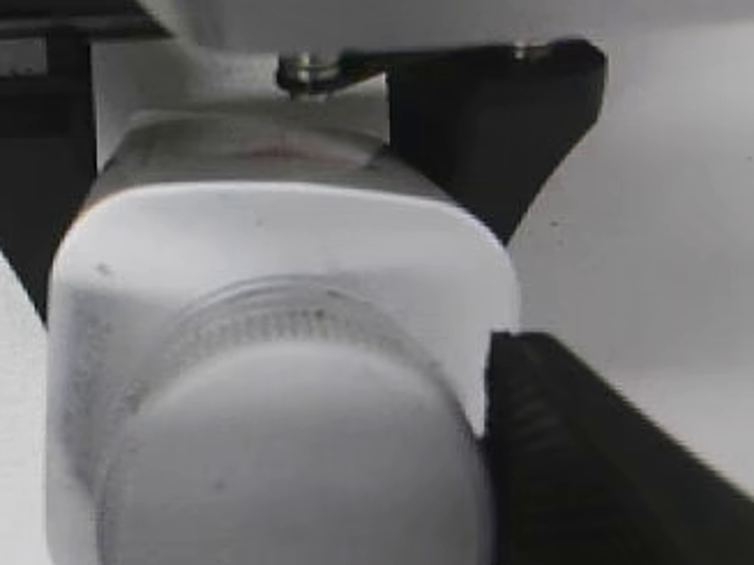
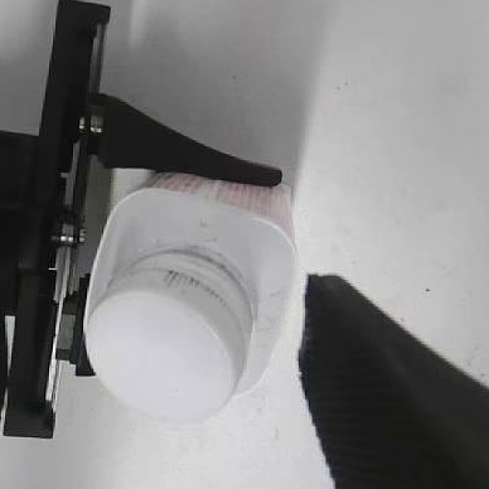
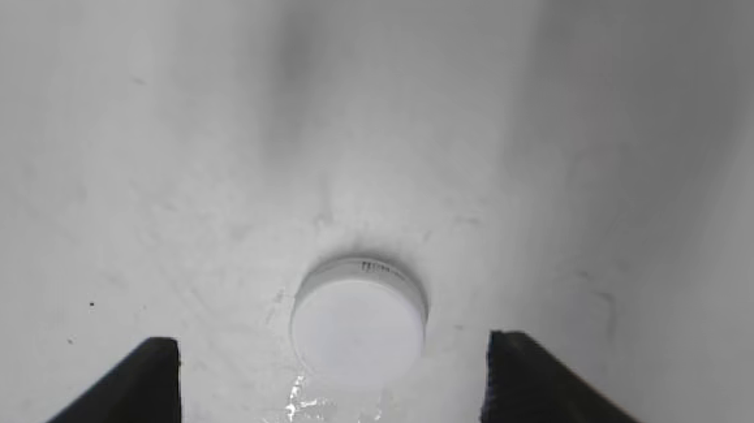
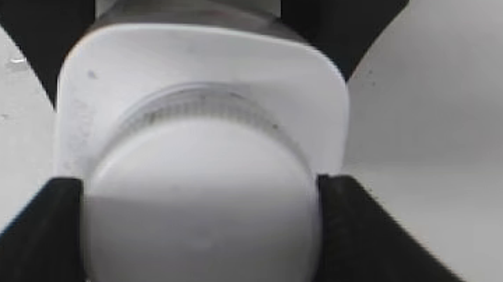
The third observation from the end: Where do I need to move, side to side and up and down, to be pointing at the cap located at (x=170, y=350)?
Approximately 0.004 meters to the right and 0.020 meters down.
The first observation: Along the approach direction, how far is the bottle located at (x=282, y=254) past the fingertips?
It's 0.014 meters.
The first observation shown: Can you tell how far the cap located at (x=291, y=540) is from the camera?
Estimated at 0.106 meters.
